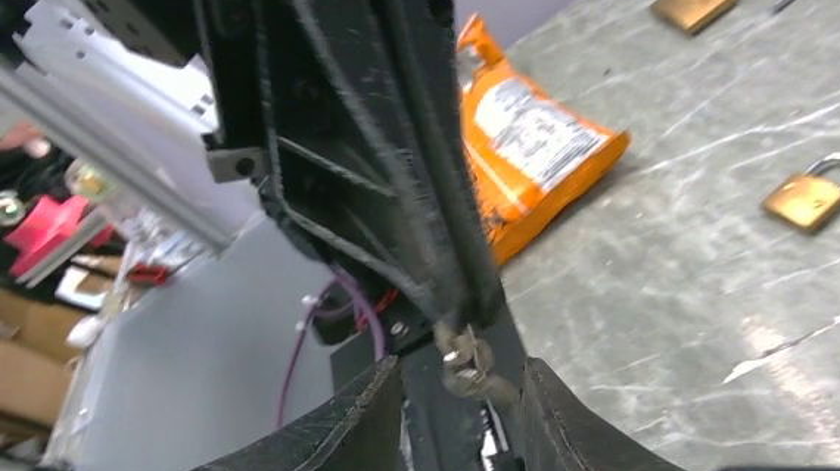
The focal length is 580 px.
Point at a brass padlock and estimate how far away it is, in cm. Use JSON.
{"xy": [806, 200], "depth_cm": 35.1}
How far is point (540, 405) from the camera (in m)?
0.11
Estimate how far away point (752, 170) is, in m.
0.40
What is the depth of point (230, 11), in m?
0.15
